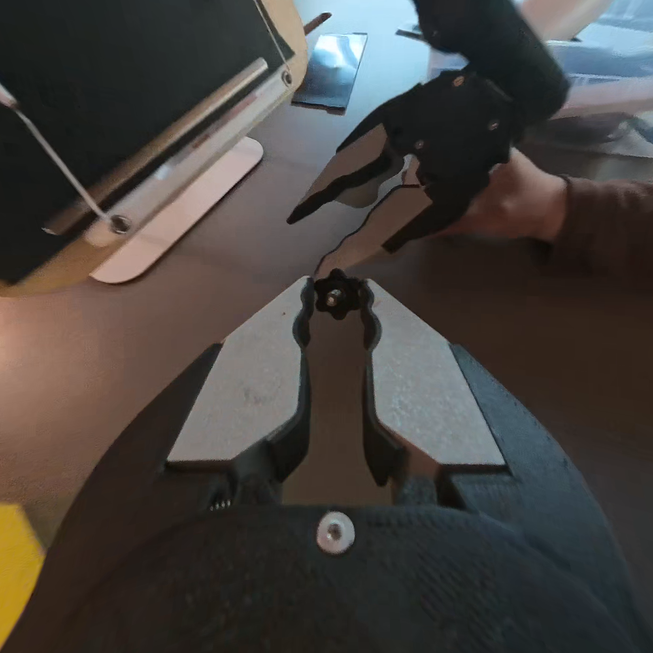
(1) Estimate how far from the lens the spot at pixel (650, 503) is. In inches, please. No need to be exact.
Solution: 8 inches.
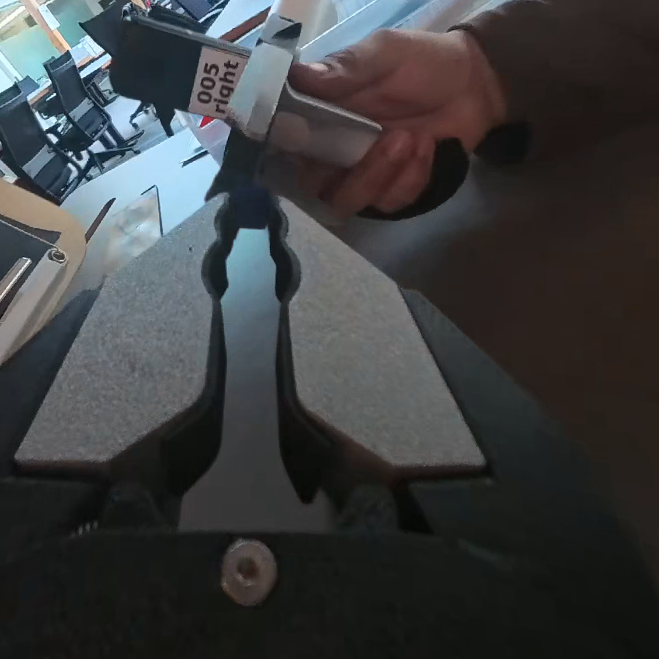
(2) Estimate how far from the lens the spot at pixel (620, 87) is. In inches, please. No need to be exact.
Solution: 10 inches.
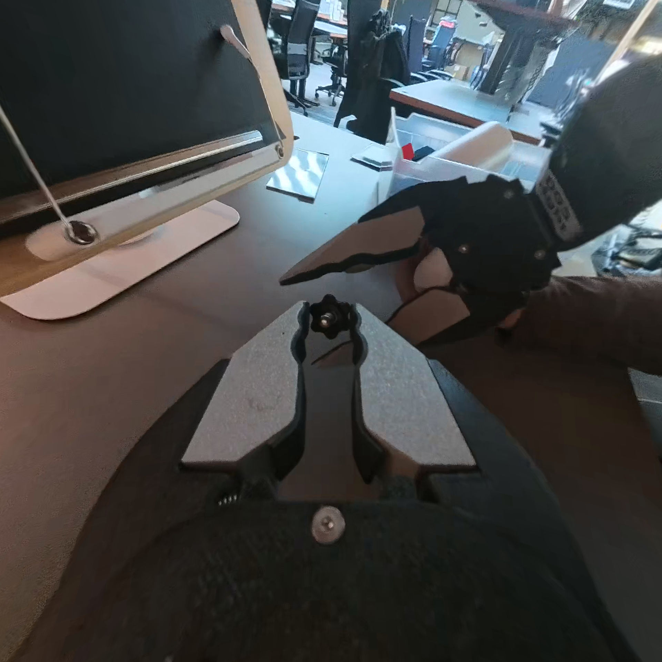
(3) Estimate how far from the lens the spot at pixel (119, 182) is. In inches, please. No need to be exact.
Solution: 6 inches.
